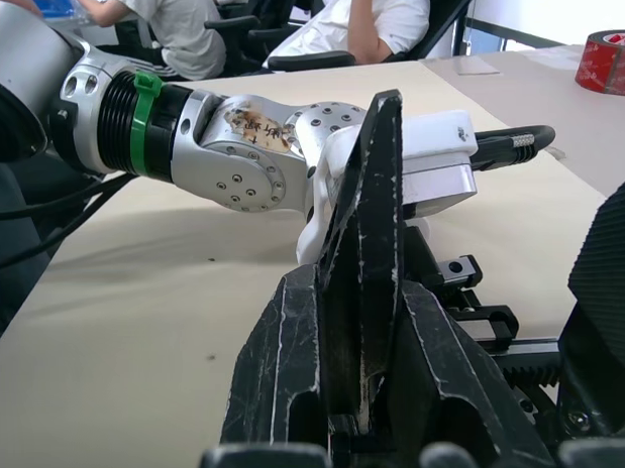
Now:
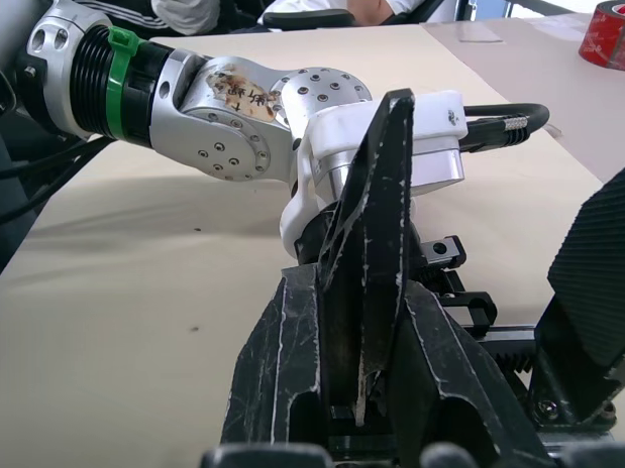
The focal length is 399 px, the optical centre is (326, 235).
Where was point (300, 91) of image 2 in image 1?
[313, 123]
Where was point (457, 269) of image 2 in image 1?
[474, 288]
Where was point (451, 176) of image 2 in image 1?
[464, 189]
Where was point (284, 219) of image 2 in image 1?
[300, 244]
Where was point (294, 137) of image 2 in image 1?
[308, 166]
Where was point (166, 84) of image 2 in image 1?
[186, 121]
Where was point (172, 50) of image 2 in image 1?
[191, 91]
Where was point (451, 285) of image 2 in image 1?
[469, 303]
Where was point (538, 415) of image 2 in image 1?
[569, 426]
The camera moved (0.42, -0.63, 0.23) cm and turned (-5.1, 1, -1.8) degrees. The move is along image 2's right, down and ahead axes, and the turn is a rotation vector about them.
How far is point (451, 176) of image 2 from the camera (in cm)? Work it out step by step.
Match in image 1: (464, 189)
Lens distortion: small
Without the rotation = (464, 189) rotated by (5.1, -1, 1.8) degrees = (460, 157)
Disparity in y = 157 - 176 = -19 px
Pixels from centre = 157 - 235 = -78 px
Depth = (focal length * move down - pixels from centre * move ahead) / disparity = (399 * (-0.63) - (-78) * 0.23) / (-19) = (-251.37 - (-17.94)) / (-19) = -233.43 / (-19) = 12.3 cm
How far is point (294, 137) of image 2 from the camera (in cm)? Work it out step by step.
Match in image 1: (308, 166)
Lens distortion: small
Without the rotation = (308, 166) rotated by (5.1, -1, 1.8) degrees = (303, 128)
Disparity in x = 303 - 294 = 9 px, too small to triangulate
Estimated depth: about 19.6 cm
